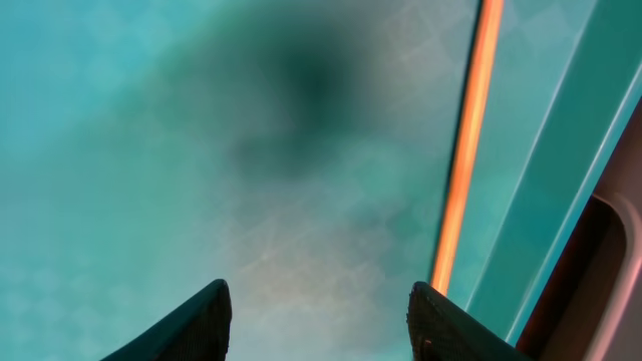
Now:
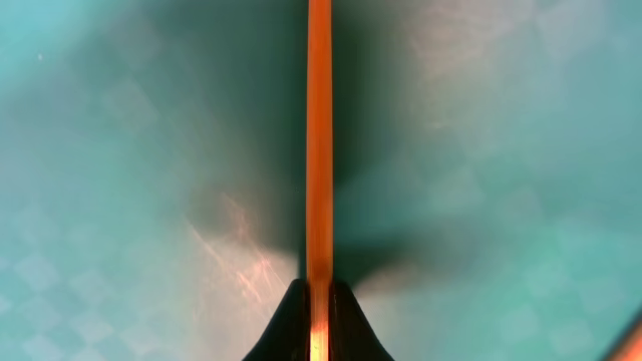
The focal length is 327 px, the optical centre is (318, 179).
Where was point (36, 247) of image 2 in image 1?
[46, 297]
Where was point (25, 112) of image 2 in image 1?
[39, 213]
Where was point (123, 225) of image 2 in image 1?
[104, 280]
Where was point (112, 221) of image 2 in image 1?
[96, 277]
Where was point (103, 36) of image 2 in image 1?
[85, 169]
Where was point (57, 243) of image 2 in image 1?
[61, 293]
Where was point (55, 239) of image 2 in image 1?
[59, 291]
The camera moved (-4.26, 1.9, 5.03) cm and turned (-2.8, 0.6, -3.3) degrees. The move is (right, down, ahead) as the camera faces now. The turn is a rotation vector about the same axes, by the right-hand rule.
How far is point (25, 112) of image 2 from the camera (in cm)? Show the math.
Same point in image 1: (39, 213)
Lens distortion: small
Corrected for the turn = (39, 213) rotated by (2.8, -0.6, 3.3) degrees = (33, 181)
Disparity in y = 181 − 112 = 69 px
Pixels from centre = 181 − 179 = 2 px
Depth = (focal length × move down − pixels from centre × move ahead) / disparity = (327 × 1.9 − 2 × 5.03) / 69 = (621.3 − 10.06) / 69 = 611.24 / 69 = 8.9 cm
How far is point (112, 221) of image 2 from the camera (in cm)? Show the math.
Same point in image 1: (96, 277)
Lens distortion: small
Corrected for the turn = (96, 277) rotated by (2.8, -0.6, 3.3) degrees = (89, 248)
Disparity in y = 248 − 221 = 27 px
Pixels from centre = 248 − 179 = 69 px
Depth = (focal length × move down − pixels from centre × move ahead) / disparity = (327 × 1.9 − 69 × 5.03) / 27 = (621.3 − 347.07) / 27 = 274.23 / 27 = 10.2 cm
